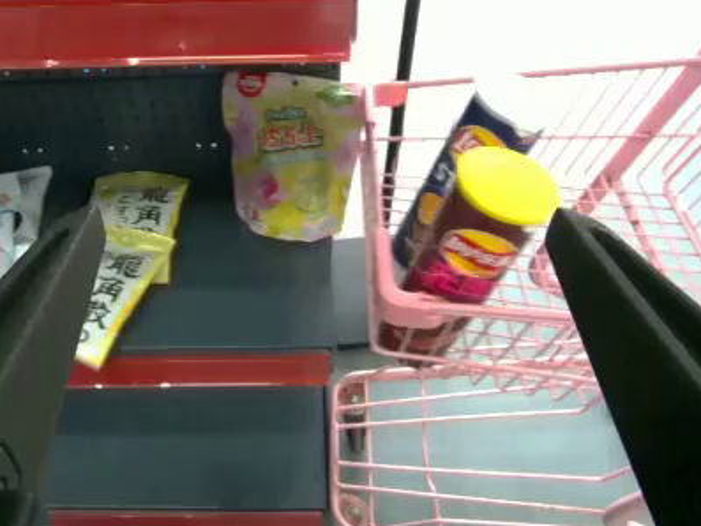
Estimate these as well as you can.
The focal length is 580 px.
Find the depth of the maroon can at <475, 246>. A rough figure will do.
Approximately 16 inches.
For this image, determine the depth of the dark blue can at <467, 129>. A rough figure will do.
It's 19 inches away.
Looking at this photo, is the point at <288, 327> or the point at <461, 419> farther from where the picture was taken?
The point at <461, 419>, I'd say.
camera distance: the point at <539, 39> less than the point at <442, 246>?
No.
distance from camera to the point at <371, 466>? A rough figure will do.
The point at <371, 466> sits about 41 inches away.
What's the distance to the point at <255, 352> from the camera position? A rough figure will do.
Depth: 25 inches.
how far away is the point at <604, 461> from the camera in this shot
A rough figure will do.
The camera is 45 inches from the point at <604, 461>.
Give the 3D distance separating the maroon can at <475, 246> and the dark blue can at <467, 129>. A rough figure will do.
Best guess: 5 inches.
